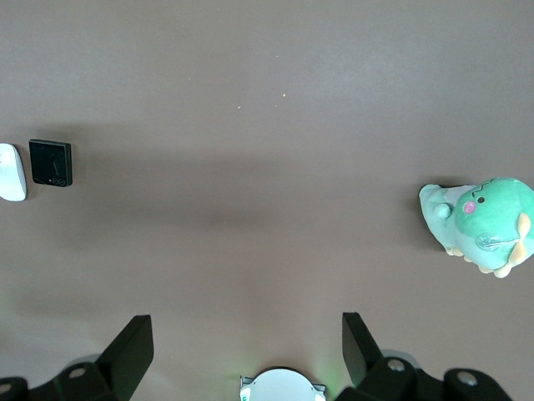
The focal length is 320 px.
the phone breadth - 77 mm
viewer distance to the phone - 600 mm
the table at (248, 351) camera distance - 706 mm
